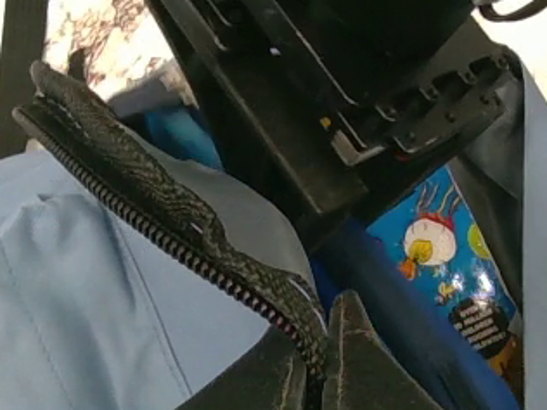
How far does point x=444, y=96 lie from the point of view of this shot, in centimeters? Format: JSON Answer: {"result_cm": 19.6}
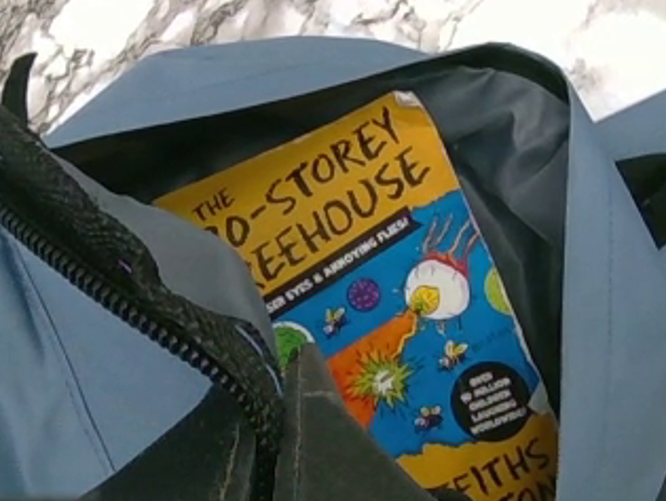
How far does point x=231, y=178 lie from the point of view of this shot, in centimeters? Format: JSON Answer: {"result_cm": 37.4}
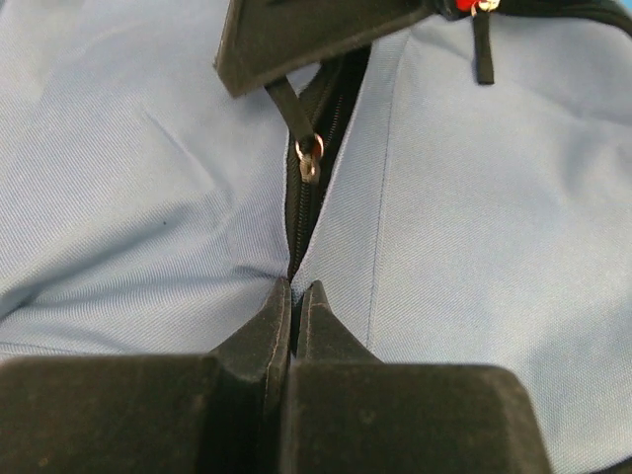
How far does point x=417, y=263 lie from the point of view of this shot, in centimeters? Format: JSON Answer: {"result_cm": 18.8}
